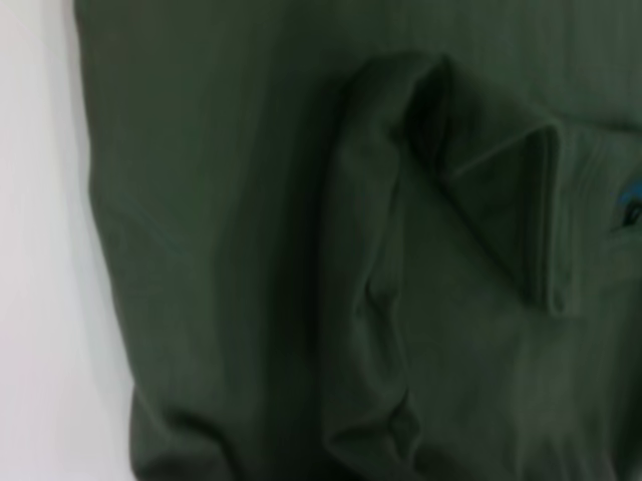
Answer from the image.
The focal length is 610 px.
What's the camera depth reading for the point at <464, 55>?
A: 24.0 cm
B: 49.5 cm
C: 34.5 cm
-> A: 24.0 cm
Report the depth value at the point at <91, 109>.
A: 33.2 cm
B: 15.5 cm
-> B: 15.5 cm
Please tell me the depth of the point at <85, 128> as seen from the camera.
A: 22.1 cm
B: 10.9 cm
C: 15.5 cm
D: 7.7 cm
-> C: 15.5 cm
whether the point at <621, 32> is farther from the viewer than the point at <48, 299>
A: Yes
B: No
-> A: Yes
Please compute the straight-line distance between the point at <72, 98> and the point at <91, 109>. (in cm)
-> 0.5 cm.
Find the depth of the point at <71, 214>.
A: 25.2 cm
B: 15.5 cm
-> B: 15.5 cm
